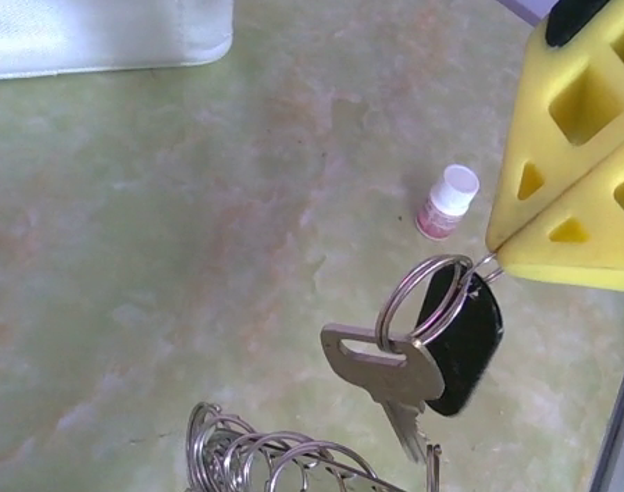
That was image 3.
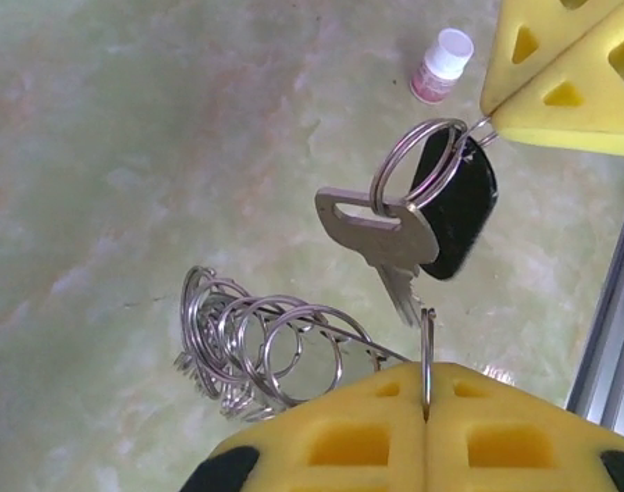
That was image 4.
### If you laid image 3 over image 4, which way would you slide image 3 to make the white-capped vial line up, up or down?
Up.

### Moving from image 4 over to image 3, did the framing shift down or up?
Up.

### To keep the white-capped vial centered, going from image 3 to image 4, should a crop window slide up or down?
Up.

